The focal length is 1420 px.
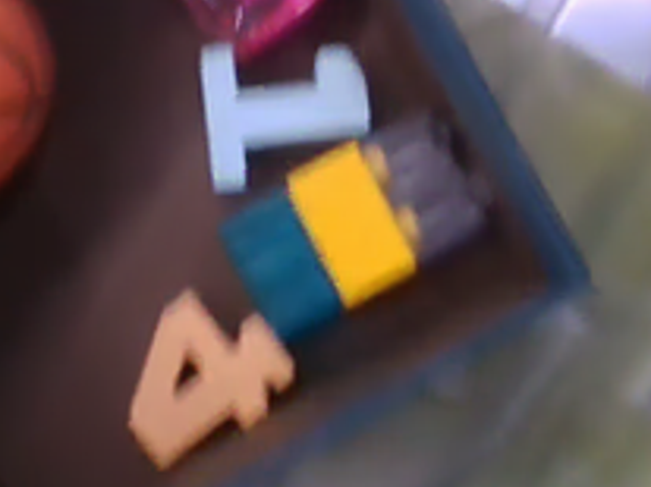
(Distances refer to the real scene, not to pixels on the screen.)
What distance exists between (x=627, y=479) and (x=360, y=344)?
79 mm

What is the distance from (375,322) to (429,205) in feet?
0.124

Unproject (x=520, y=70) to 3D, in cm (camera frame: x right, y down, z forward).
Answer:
(5.1, -4.5, 37.2)

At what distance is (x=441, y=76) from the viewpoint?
331 mm

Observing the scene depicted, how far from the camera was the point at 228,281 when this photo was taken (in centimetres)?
36.3

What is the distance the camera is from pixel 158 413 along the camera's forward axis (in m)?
0.351

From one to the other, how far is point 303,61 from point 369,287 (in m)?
0.064

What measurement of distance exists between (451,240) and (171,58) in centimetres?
8.6

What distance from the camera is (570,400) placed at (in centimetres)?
37.3

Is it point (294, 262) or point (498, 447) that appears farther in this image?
point (498, 447)

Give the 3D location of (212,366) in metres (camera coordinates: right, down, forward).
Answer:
(-0.028, 0.030, 0.352)

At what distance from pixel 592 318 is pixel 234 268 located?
94mm

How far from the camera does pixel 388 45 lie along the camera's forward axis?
14.11 inches

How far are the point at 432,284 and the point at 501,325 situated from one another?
0.050 metres

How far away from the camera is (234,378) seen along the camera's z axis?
0.352 metres

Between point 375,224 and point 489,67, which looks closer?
point 375,224

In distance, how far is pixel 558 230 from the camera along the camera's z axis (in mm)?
304

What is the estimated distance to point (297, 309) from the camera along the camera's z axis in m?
0.341

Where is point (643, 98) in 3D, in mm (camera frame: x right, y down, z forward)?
(83, -38, 374)

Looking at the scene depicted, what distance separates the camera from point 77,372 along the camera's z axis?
360 millimetres
